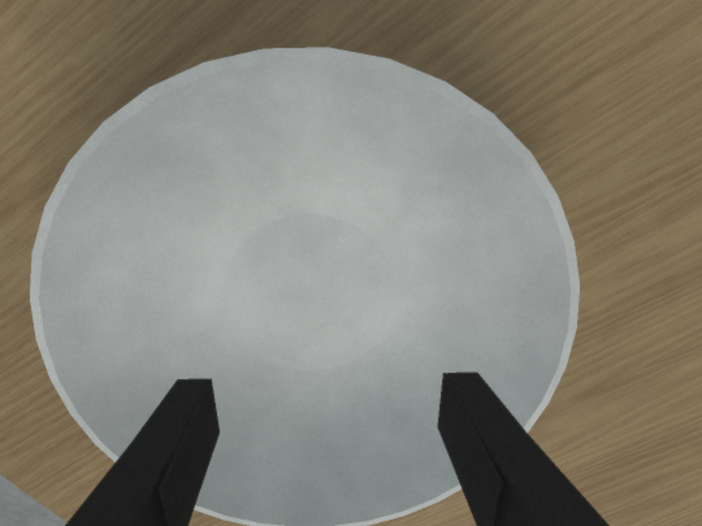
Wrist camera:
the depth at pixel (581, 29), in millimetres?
Pixel (581, 29) sits about 155 millimetres away.
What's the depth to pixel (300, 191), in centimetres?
Roughly 16.0 centimetres from the viewpoint.
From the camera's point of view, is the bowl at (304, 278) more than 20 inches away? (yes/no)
no
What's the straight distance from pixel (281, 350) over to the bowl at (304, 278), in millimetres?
Looks like 40 millimetres.
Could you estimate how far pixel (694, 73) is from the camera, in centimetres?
Close to 16.4 centimetres.
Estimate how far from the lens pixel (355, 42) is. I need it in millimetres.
It's 149 millimetres away.
